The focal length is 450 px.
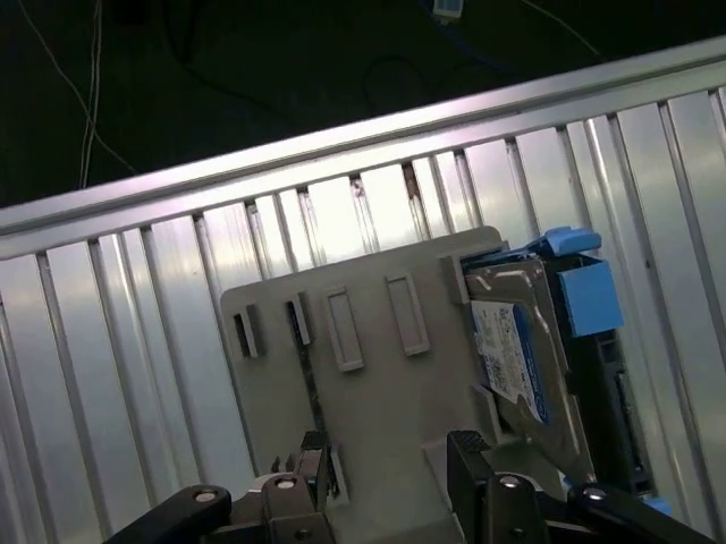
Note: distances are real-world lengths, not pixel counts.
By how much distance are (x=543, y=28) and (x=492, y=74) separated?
0.183m

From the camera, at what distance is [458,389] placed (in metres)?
0.320

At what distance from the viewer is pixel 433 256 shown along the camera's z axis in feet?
1.061

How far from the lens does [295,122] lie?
1.156 metres

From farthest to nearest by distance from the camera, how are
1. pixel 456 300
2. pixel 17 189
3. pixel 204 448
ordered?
pixel 17 189
pixel 204 448
pixel 456 300

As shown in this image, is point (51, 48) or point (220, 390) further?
point (51, 48)

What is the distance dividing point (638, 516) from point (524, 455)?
0.234 m

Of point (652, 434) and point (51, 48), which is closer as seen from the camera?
point (652, 434)

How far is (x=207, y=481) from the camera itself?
321mm

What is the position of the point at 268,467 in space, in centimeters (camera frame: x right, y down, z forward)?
(-6.6, 13.6, 31.9)

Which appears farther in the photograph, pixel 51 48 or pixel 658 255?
pixel 51 48

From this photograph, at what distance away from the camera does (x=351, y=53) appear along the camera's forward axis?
45.59 inches

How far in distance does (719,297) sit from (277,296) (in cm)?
32.6

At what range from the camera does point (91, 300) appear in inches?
12.90

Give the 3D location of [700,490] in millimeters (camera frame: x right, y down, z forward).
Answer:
(251, 157, 328)

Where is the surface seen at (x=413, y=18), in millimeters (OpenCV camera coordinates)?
(138, -672, 1160)

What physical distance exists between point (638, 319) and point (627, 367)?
0.121 feet

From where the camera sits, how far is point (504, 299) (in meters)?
0.228

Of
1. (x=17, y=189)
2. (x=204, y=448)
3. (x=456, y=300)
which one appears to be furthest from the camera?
(x=17, y=189)

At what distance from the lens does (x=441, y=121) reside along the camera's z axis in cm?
33.5

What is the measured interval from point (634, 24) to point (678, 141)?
1.126m

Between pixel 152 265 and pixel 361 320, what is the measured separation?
15.9 cm

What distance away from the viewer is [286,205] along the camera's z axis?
1.089ft
